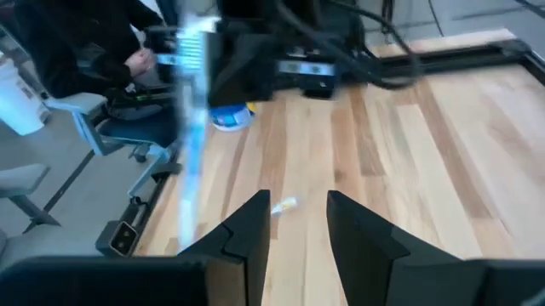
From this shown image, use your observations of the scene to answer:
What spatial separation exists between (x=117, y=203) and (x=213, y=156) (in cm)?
143.6

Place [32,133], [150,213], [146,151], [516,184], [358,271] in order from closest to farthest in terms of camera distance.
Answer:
[358,271] < [516,184] < [150,213] < [146,151] < [32,133]

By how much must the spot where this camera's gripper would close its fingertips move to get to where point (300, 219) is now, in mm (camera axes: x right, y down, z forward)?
(31, 83, 316)

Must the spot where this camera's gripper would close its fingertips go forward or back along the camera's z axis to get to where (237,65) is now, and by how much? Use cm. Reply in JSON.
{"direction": "forward", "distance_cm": 10.9}

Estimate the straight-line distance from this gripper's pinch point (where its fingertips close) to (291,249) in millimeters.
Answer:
307

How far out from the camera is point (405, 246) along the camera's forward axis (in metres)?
0.062

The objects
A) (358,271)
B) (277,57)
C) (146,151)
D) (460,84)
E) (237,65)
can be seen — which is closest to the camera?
(358,271)

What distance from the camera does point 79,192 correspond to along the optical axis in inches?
72.02

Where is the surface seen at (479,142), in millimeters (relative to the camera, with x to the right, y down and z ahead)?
(349, -20, 464)

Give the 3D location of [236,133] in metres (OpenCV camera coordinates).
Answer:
(-0.080, -0.046, 0.609)

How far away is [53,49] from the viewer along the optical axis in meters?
0.987

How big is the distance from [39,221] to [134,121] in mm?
572

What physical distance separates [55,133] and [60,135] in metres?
0.066

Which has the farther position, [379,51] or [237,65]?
[379,51]

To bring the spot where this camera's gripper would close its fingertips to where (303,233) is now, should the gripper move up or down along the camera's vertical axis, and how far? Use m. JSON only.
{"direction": "down", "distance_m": 0.098}

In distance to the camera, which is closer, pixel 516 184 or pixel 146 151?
pixel 516 184

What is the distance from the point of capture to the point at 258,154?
1.792 ft

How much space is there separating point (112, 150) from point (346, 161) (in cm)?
133.2

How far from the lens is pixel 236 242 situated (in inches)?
2.56

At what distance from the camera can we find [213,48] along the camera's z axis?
0.219 m

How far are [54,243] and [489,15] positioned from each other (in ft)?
11.868

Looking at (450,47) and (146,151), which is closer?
(450,47)

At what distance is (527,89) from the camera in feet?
1.742

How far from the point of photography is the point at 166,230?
0.457 m

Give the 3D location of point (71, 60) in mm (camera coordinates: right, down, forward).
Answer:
(-759, -352, 1030)

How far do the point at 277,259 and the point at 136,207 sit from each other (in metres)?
0.266

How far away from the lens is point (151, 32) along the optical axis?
265 millimetres
